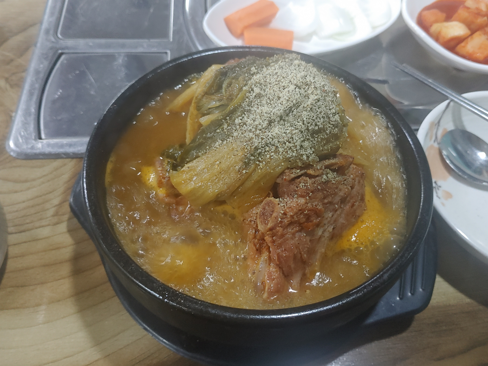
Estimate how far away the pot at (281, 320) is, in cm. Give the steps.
Edges: (69, 197), (431, 197)
Actual size: about 23.0 cm
Size in the image = 431 - 69 = 362 px
Focal length: about 410 px
Distance = focal length * actual size / size in the image = 410 * 23.0 / 362 = 26.0 cm
